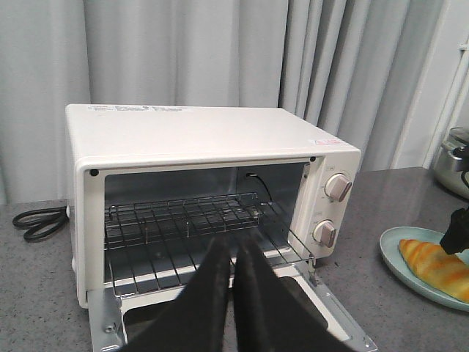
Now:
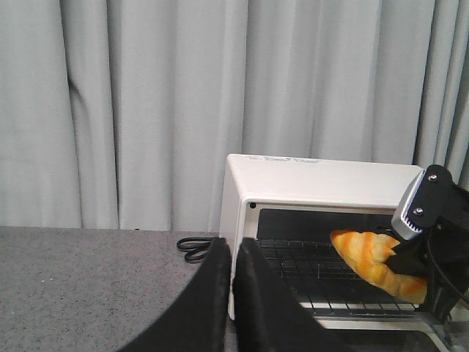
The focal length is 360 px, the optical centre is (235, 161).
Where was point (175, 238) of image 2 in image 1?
[12, 213]
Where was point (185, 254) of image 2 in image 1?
[24, 232]
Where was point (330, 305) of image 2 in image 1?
[196, 267]
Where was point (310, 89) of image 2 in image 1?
[168, 23]
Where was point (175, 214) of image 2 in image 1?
[9, 183]
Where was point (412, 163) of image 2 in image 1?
[278, 106]
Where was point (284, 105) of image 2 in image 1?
[139, 42]
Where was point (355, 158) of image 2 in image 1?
[223, 104]
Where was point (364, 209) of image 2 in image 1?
[229, 163]
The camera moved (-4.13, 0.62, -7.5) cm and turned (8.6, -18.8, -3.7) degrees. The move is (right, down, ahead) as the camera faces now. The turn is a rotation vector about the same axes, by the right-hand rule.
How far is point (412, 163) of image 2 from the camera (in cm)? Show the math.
Same point in image 1: (278, 106)
Lens distortion: small
Without the rotation = (278, 106) rotated by (-8.6, 18.8, 3.7) degrees = (409, 165)
Shift in x = 409 - 412 = -3 px, too small to triangulate
Depth ~ 81.4 cm
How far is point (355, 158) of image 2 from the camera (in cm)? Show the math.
Same point in image 1: (223, 104)
Lens distortion: small
Without the rotation = (223, 104) rotated by (-8.6, 18.8, 3.7) degrees = (346, 161)
Shift in x = 346 - 355 = -9 px, too small to triangulate
Depth ~ 76.0 cm
